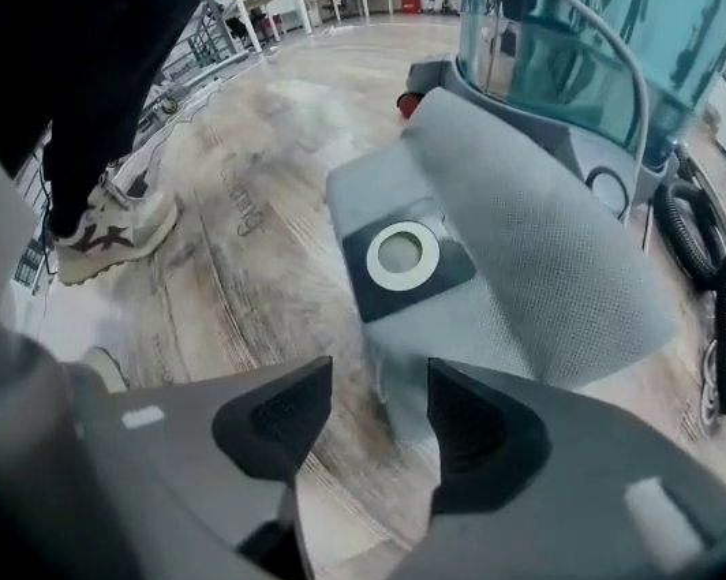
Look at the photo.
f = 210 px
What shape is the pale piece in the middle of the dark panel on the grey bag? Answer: A round ring
I want to know how far the wooden planks at x=244, y=234 is from the camera. Use inches. Just the number. Answer: 9.5
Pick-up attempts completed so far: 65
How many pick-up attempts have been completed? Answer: 65 pick-up attempts have been completed so far.
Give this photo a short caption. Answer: Gripper above a grey fabric bag
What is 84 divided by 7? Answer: 12
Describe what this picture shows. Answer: A dark gripper points at a grey fabric bag with a ringed opening on a wood-look floor, beside a machine with a teal see-through tank and a person's shoe.
